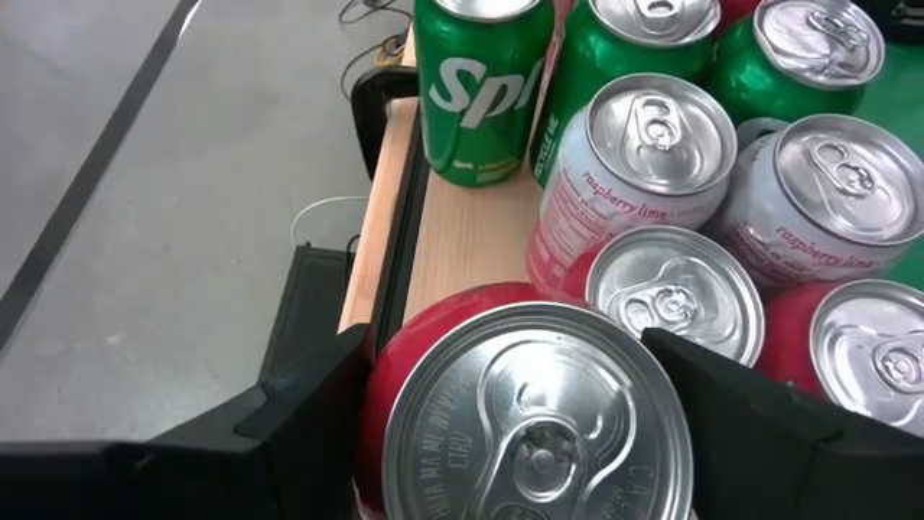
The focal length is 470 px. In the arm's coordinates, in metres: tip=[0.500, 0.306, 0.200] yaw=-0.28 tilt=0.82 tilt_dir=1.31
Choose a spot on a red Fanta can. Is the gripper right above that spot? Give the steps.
Red Fanta can: at (534, 419)
Spot straight below the gripper: (509, 345)
Error right in the image ≈ 0.002 m
Error up in the image ≈ -0.021 m
Image right, in the arm's axes = (cos(yaw), sin(yaw)) = (cos(-0.28), sin(-0.28)) = (0.961, -0.276)
Image up, in the arm's axes = (-sin(yaw), cos(yaw)) = (0.276, 0.961)
Move = error right · image right + error up · image up = 0.002 · (0.961, -0.276) + (-0.021) · (0.276, 0.961) = (-0.004, -0.021) m
Goal = tip + move = (0.500, 0.306) + (-0.004, -0.021) = (0.496, 0.285) m
Length of the move = √((-0.004)² + (-0.021)²) = 0.021 m
Lined up (within 0.02 m)? 0.021 ≥ 0.02, so no
